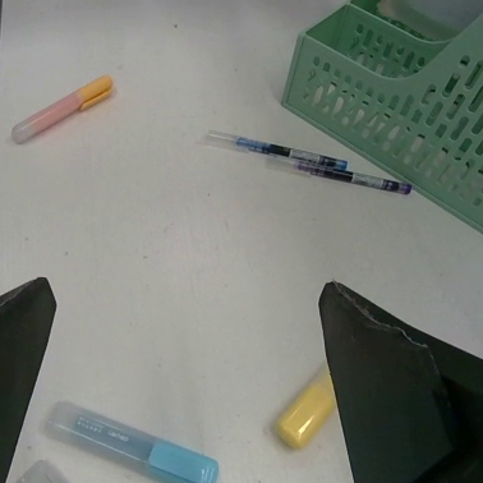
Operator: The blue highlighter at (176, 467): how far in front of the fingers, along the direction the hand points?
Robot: 0.2 in
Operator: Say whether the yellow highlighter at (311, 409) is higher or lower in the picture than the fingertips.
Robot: lower
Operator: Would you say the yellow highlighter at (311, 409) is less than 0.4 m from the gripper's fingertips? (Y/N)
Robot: Y
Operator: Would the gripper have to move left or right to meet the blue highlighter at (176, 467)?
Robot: left
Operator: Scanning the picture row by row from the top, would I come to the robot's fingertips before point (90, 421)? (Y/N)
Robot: Y
